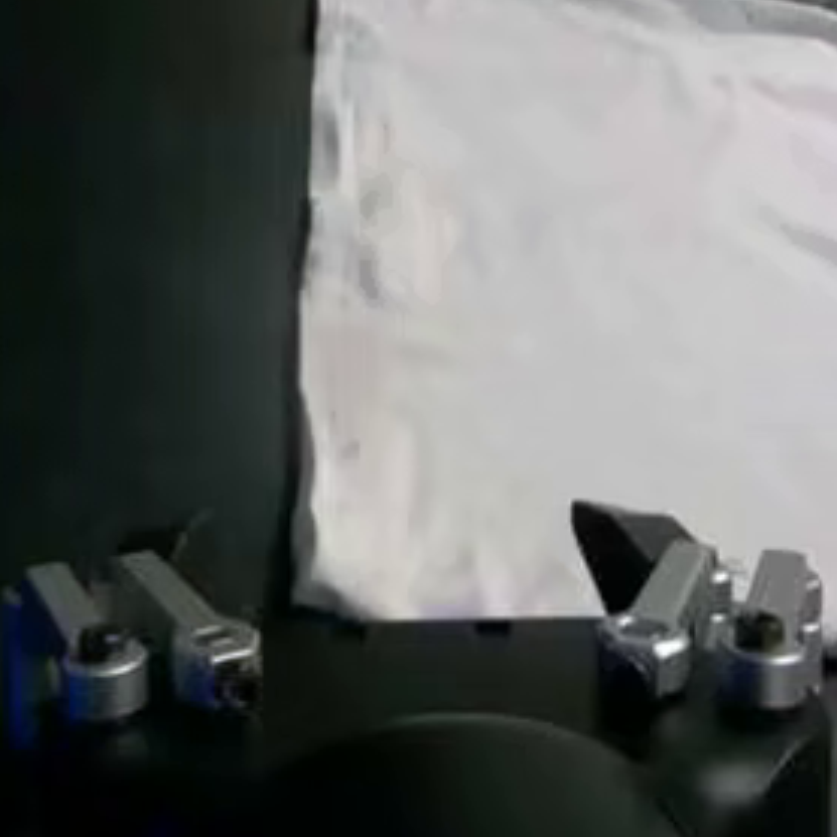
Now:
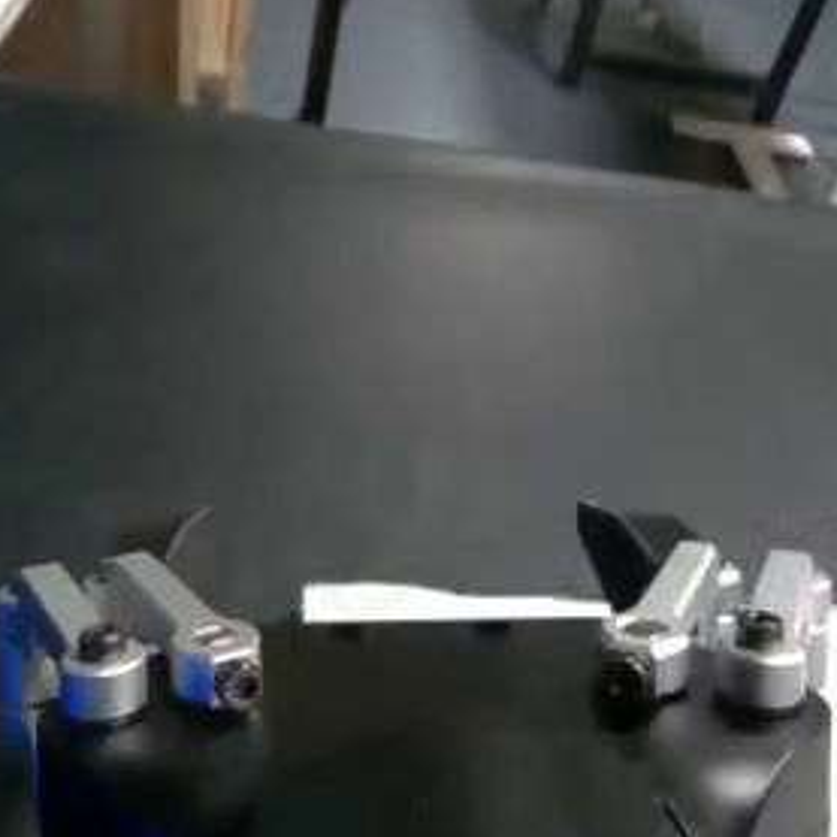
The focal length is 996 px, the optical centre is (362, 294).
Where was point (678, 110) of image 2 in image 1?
hidden
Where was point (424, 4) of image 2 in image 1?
out of view
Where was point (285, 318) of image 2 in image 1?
[233, 8]
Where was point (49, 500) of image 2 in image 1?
[64, 84]
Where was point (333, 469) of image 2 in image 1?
[272, 87]
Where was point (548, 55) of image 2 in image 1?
out of view
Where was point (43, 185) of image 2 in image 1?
out of view
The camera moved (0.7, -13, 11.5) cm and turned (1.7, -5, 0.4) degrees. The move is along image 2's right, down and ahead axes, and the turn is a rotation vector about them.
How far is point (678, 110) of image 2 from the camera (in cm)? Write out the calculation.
Match in image 1: hidden, so can't triangulate
Depth by eye: about 235.3 cm
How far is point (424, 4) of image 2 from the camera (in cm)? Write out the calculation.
Match in image 1: out of view, so can't triangulate
Depth by eye: about 259.6 cm
